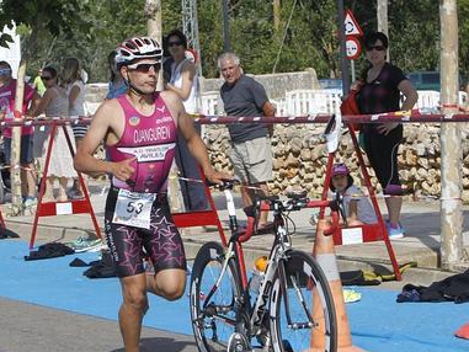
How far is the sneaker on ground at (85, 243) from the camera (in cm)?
1485.2
